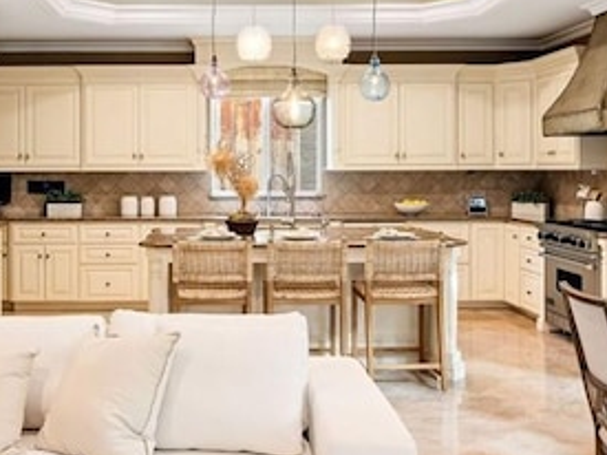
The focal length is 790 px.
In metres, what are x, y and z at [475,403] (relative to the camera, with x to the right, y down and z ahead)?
(1.02, 1.05, 5.07)

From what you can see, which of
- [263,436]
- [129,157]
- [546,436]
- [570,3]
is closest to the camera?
[263,436]

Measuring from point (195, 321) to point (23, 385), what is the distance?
66 cm

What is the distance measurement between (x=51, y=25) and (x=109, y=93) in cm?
103

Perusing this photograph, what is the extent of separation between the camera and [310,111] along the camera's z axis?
557cm

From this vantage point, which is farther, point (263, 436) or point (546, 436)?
point (546, 436)

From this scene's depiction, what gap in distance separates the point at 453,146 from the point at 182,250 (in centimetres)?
418

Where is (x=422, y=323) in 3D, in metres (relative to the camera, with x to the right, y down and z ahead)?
(0.79, 0.64, 5.61)

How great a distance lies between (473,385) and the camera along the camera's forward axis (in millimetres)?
5468

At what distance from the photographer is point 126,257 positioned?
7.55 meters

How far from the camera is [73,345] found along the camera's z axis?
113 inches

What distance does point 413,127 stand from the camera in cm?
816

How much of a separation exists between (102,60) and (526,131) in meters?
4.26

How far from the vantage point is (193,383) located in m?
2.78

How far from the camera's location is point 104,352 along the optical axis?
2678 mm

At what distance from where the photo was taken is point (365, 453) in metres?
2.42

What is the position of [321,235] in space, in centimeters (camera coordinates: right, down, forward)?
(10, 4, 545)

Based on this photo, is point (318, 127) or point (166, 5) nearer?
point (166, 5)

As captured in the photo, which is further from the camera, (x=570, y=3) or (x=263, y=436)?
(x=570, y=3)

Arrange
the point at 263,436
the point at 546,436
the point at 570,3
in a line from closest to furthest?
the point at 263,436, the point at 546,436, the point at 570,3

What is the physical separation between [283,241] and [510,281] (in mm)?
3760

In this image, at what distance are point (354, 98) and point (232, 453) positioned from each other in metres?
5.71

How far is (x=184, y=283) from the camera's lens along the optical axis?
4883 millimetres
